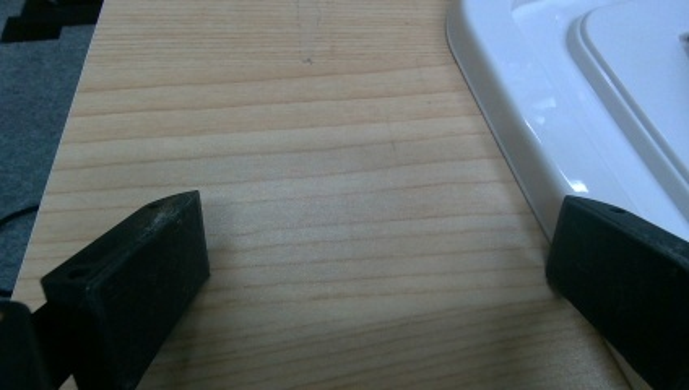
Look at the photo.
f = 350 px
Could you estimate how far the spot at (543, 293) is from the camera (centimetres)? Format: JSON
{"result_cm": 9.4}
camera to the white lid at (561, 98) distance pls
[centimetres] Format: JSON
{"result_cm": 11.1}
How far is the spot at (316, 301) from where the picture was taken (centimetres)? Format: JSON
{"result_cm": 9.2}
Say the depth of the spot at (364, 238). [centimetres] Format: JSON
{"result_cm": 10.0}
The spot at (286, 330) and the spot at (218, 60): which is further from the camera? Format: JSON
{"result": "spot at (218, 60)"}
